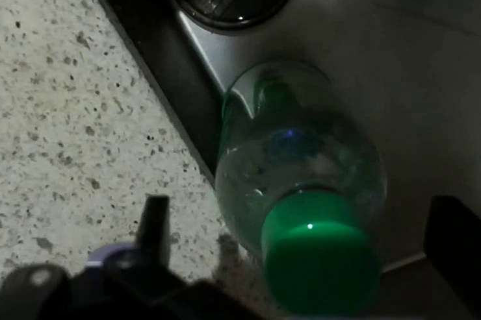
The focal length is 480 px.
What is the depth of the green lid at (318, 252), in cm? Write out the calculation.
Real size ≈ 3.7 cm
Edge pixels: (263, 258), (372, 248)
Size in the image = √((372 − 263)² + (258 − 248)²) = 109 px
Depth = focal length × real size / size in the image = 480 × 3.7 / 109 = 16.3 cm
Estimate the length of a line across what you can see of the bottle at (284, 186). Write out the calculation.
Real size ≈ 8.0 cm
Edge pixels: (216, 182), (386, 194)
Size in the image = √((386 − 216)² + (194 − 182)²) = 170 px
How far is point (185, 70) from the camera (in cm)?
35.7
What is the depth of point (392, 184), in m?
0.433
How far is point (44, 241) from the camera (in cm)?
29.3
